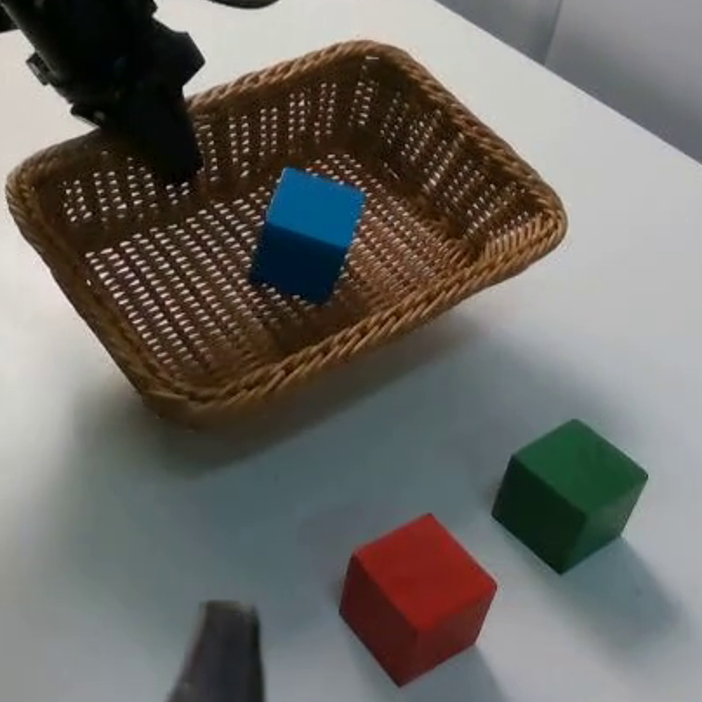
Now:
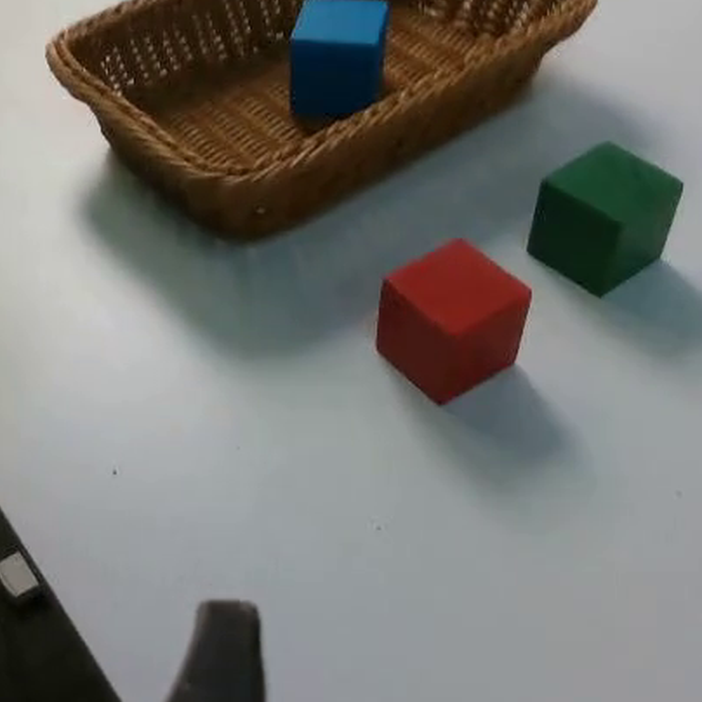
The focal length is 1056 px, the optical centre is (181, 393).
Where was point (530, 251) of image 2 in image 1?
[495, 515]
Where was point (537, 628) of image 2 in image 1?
out of view
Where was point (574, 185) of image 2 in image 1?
[543, 466]
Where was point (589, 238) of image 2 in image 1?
[554, 521]
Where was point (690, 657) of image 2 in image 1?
out of view
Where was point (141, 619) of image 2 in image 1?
out of view
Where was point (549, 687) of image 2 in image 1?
out of view
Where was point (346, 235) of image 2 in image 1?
[316, 476]
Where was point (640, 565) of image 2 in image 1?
out of view
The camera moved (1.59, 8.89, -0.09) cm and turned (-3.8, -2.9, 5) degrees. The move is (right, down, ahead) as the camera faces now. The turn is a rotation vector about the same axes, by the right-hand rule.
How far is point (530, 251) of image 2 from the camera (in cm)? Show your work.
In image 1: (495, 515)
Lens distortion: small
Without the rotation = (495, 515) rotated by (3.8, 2.9, -5) degrees = (559, 416)
Parallax in y = 416 - 251 = 165 px
Pixels from centre = 416 - 393 = 23 px
Depth = (focal length × move down - pixels from centre × move ahead) / parallax = (1056 × 8.89 - 23 × (-0.09)) / 165 = (9387.84 - (-2.07)) / 165 = 9389.91 / 165 = 56.9 cm
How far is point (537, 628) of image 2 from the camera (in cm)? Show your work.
In image 1: out of view, so can't triangulate
Depth by eye ≈ 42.7 cm
